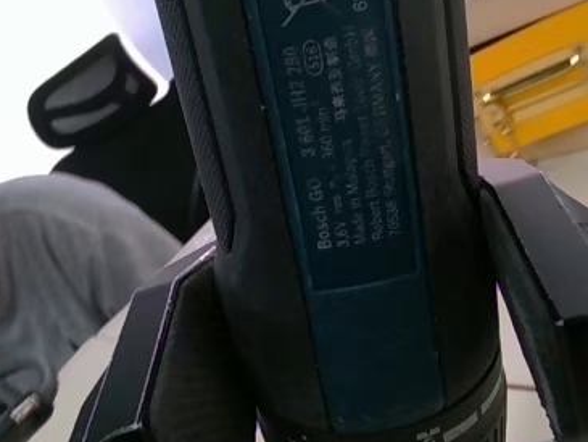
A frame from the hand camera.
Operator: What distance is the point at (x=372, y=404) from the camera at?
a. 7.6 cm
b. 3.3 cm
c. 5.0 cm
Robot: a
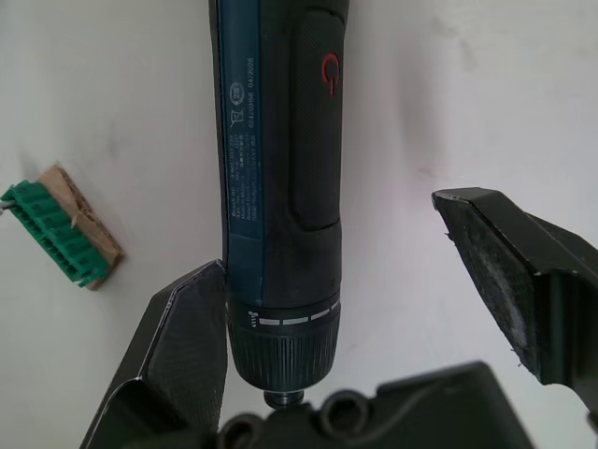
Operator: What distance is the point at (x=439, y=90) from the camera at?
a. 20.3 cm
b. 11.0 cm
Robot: b
